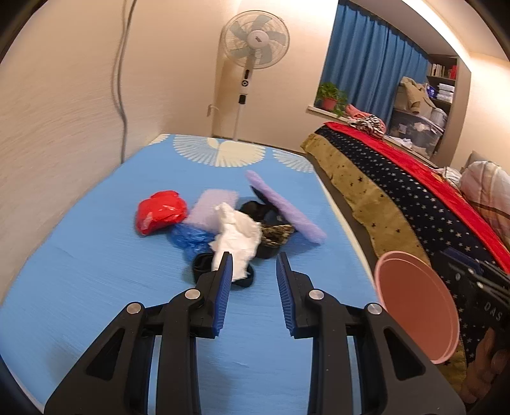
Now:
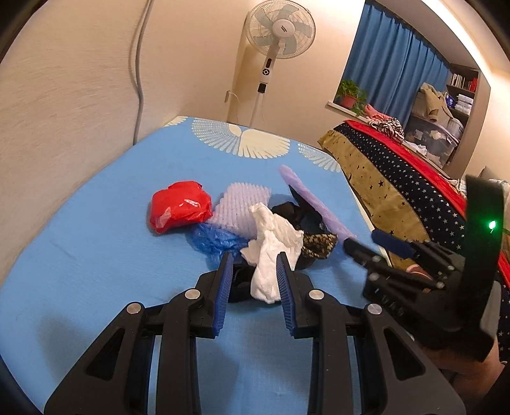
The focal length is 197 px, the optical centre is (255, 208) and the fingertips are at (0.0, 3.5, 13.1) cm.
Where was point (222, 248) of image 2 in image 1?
[194, 242]
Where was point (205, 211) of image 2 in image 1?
[180, 214]
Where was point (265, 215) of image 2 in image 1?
[226, 211]
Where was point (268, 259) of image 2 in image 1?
[226, 246]
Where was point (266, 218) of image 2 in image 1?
[226, 214]
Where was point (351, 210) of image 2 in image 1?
[322, 205]
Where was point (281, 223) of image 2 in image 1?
[240, 217]
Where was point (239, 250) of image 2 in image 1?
[208, 243]
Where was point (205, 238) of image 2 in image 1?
[180, 235]
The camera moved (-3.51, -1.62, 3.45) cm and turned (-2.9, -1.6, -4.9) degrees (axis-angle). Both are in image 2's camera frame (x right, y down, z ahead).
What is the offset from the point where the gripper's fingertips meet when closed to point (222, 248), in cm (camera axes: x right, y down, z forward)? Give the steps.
Same point in image 1: (194, 242)
Lens distortion: too large to triangulate
Depth ≈ 18.6 cm
Right of the camera = (x − centre x) × depth ÷ focal length = (222 − 255) × 18.6 ÷ 197 = -3.1 cm
Down from the camera = (y − centre y) × depth ÷ focal length = (248 − 208) × 18.6 ÷ 197 = 3.8 cm
Offset = (right, down, depth) − fingertips = (-3.1, 3.8, 18.6) − (0.0, 3.5, 13.1) = (-3.1, 0.3, 5.5) cm
Between the fingers? no
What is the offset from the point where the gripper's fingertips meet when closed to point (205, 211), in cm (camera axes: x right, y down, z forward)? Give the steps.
Same point in image 1: (180, 214)
Lens distortion: too large to triangulate
Depth ≈ 20.5 cm
Right of the camera = (x − centre x) × depth ÷ focal length = (205 − 255) × 20.5 ÷ 197 = -5.2 cm
Down from the camera = (y − centre y) × depth ÷ focal length = (211 − 208) × 20.5 ÷ 197 = 0.3 cm
Offset = (right, down, depth) − fingertips = (-5.2, 0.3, 20.5) − (0.0, 3.5, 13.1) = (-5.2, -3.2, 7.4) cm
Between the fingers? no
